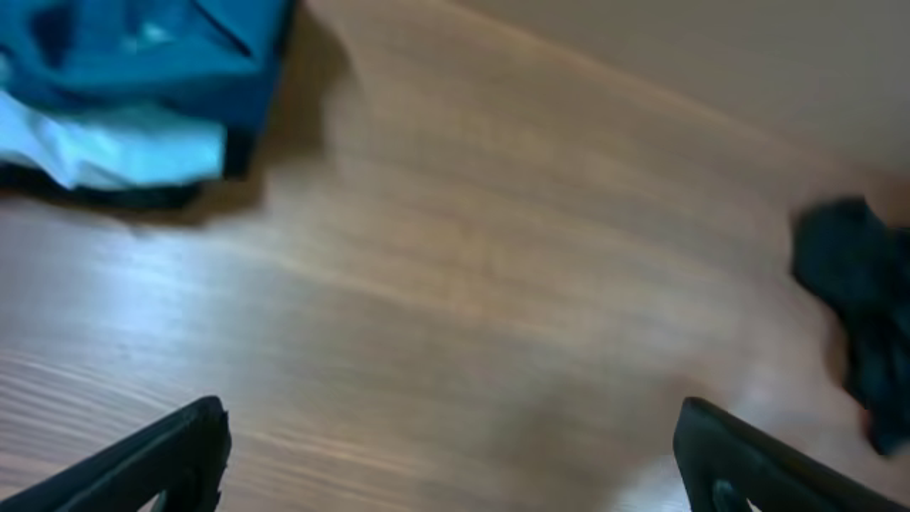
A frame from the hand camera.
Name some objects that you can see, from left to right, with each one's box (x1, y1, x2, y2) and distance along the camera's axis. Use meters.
folded blue cloth: [0, 0, 293, 131], 0.337 m
black cloth: [793, 199, 910, 455], 0.603 m

